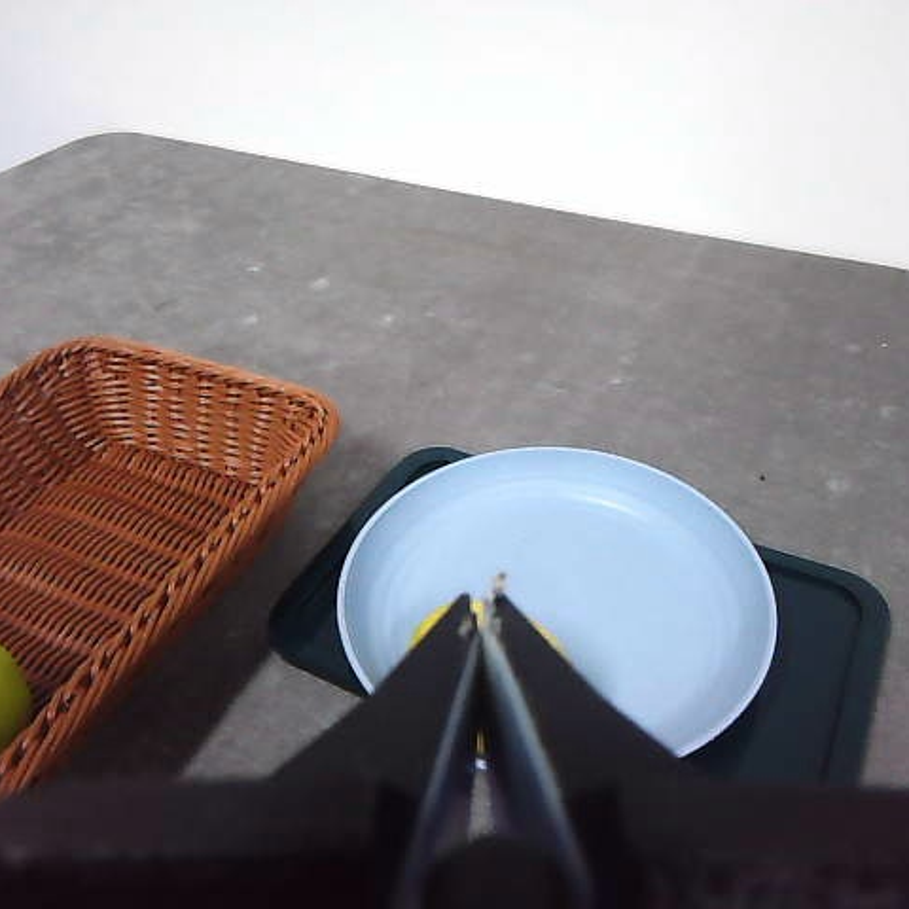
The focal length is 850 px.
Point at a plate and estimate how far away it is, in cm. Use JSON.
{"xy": [652, 591], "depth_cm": 41.7}
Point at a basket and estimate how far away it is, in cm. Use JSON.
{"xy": [93, 497], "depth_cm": 48.2}
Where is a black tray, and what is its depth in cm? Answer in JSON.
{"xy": [803, 728], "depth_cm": 36.6}
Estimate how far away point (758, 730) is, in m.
0.366
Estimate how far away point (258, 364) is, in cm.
59.9
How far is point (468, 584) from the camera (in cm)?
42.6
